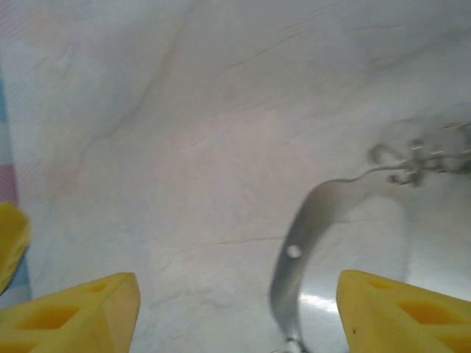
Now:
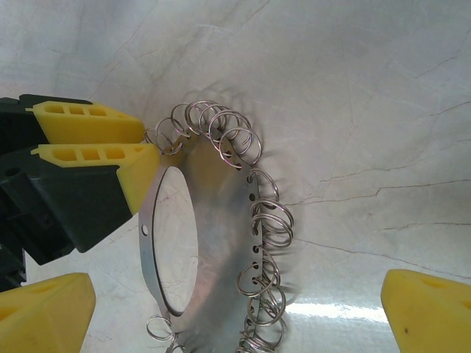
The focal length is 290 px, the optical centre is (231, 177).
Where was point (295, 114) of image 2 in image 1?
out of view
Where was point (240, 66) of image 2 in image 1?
out of view
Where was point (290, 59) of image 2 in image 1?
out of view
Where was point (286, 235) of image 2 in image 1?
out of view
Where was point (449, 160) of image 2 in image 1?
out of view
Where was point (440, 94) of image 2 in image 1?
out of view
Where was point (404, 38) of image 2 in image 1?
out of view
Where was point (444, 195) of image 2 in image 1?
out of view
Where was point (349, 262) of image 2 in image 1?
out of view
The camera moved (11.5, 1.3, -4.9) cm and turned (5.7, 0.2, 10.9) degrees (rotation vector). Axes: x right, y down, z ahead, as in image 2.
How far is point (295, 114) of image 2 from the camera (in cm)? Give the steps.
Match in image 1: out of view, so can't triangulate
Depth by eye ≈ 13.9 cm
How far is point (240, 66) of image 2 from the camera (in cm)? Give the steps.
Match in image 1: out of view, so can't triangulate
Depth by eye ≈ 15.4 cm
